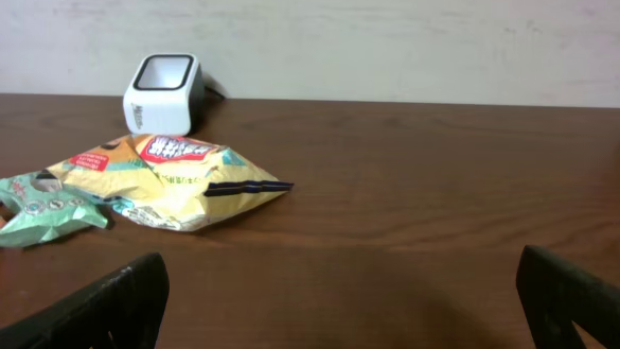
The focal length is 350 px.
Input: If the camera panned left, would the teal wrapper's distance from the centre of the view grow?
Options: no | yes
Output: no
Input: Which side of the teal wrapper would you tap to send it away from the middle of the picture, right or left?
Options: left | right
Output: right
